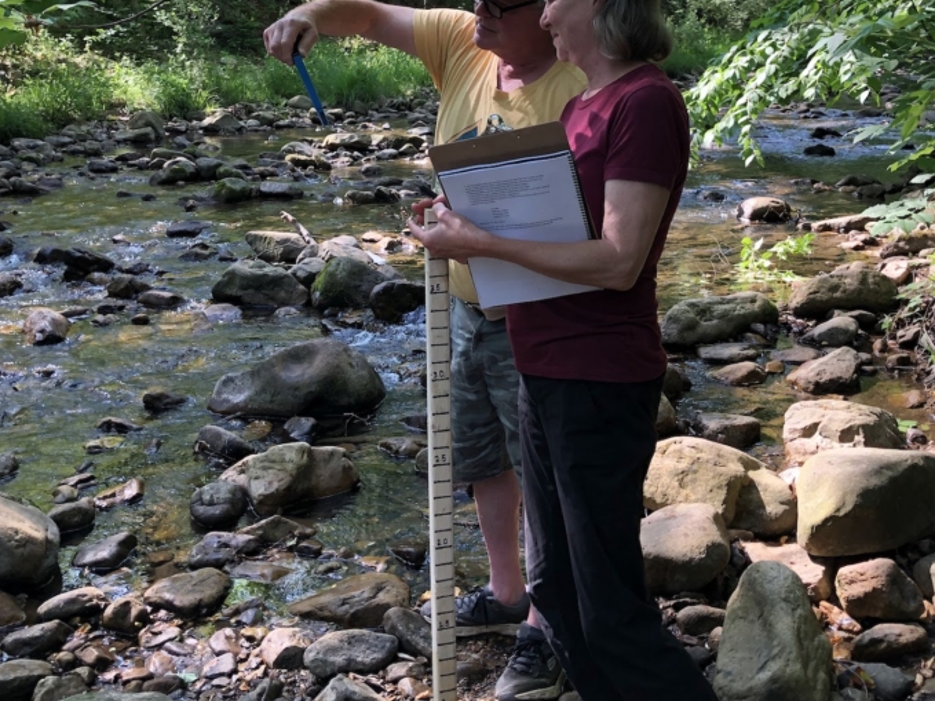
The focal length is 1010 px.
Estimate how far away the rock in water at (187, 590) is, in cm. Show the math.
Endpoints: (145, 603), (231, 586)
True span ~ 32.7 cm
Apparent span = sqrt((231 - 145)**2 + (603 - 586)**2) = 88 px
Distance = focal length * true span / apparent span = 1010 * 32.7 / 88 = 375.3 cm
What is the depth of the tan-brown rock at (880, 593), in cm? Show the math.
Endpoints: (835, 591), (920, 591)
True span ~ 28.1 cm
Apparent span = 920 - 835 = 85 px
Distance = focal length * true span / apparent span = 1010 * 28.1 / 85 = 333.9 cm
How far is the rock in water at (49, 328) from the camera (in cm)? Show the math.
Endpoints: (22, 326), (71, 326)
True span ~ 32.6 cm
Apparent span = 71 - 22 = 49 px
Distance = focal length * true span / apparent span = 1010 * 32.6 / 49 = 672.0 cm
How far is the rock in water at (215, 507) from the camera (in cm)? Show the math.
Endpoints: (189, 503), (248, 503)
True span ~ 25.9 cm
Apparent span = 248 - 189 = 59 px
Distance = focal length * true span / apparent span = 1010 * 25.9 / 59 = 443.4 cm
